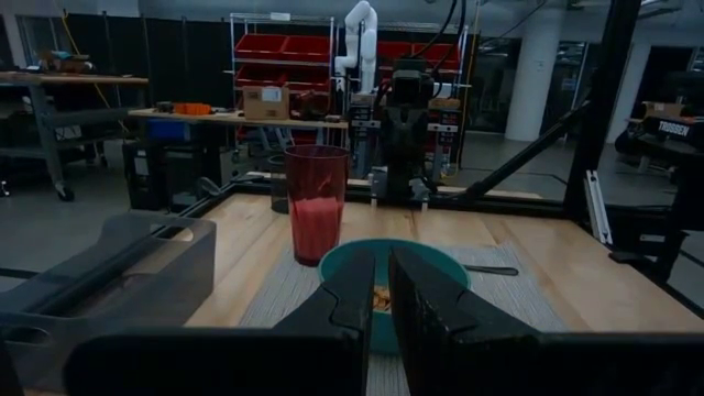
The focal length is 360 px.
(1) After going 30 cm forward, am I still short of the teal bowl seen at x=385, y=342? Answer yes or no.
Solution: no
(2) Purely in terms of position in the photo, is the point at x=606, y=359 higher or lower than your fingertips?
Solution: lower
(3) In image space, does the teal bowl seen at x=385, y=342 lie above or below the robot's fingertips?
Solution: below
